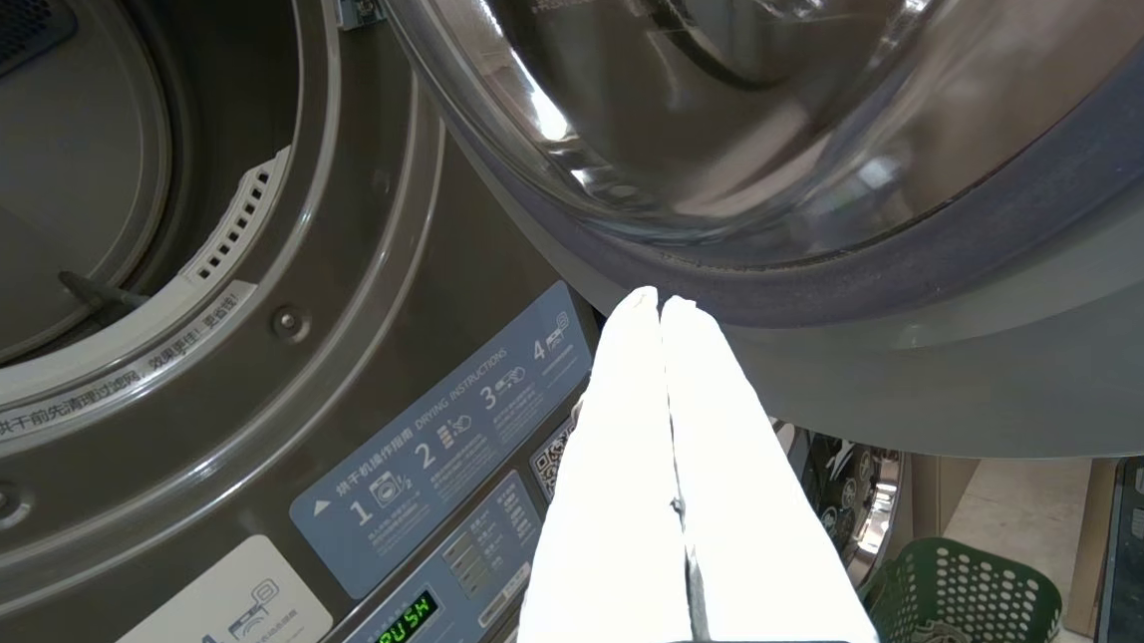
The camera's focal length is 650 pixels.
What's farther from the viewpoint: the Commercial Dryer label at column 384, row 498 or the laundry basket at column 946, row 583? the laundry basket
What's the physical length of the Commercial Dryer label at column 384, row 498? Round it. 28 centimetres
